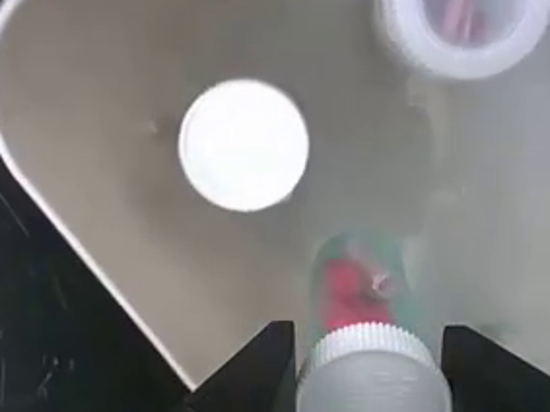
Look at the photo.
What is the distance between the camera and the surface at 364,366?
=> 9.9 cm.
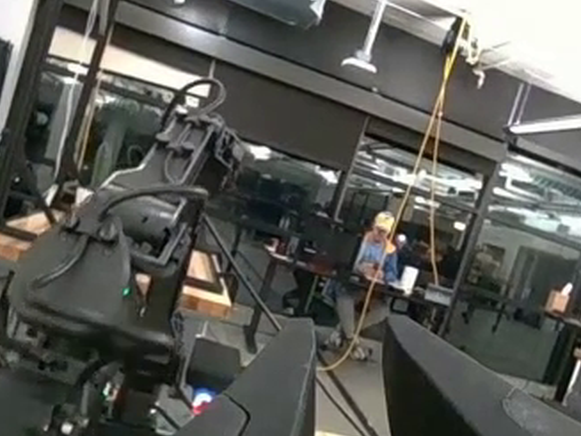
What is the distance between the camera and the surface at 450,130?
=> 492.7 cm.
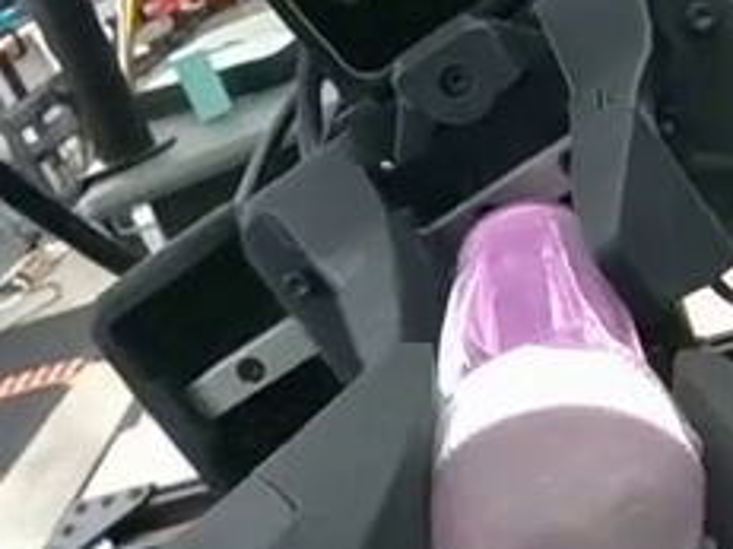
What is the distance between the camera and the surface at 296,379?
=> 23.2 cm.
